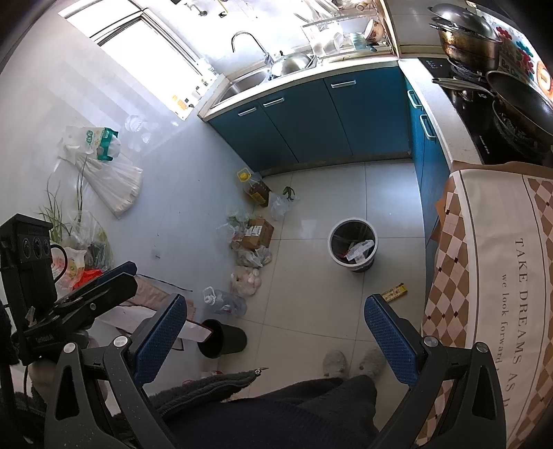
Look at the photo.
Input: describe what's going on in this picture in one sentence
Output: a wide-angle view down into a kitchen with blue cabinets, a sink and a stove, with bags and bottles along the wall, a small bin on the tiled floor and black gripper jaws in the foreground.
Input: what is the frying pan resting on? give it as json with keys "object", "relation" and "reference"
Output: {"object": "frying pan", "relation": "on", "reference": "stove"}
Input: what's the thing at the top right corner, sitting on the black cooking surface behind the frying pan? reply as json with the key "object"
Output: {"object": "metal cooking pot with a lid"}
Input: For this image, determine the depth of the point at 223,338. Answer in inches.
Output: 46.6in
